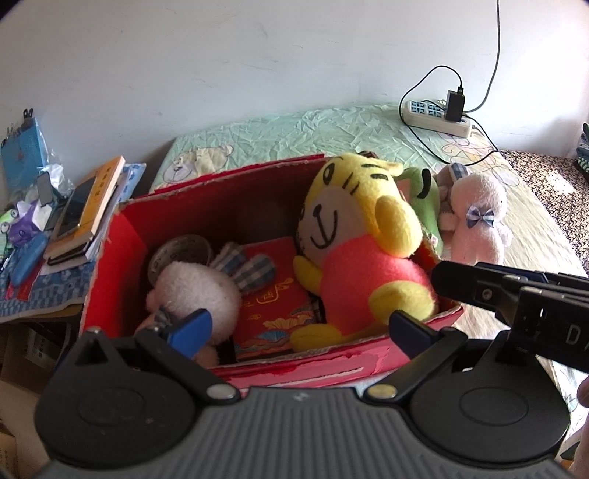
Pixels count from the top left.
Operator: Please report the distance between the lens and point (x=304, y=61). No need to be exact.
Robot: about 21 in
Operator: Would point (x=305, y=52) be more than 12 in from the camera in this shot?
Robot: yes
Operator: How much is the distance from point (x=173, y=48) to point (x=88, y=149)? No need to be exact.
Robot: about 15 in
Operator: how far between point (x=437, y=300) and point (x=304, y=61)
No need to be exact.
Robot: about 24 in
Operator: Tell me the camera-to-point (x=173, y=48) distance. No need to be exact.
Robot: about 18 in
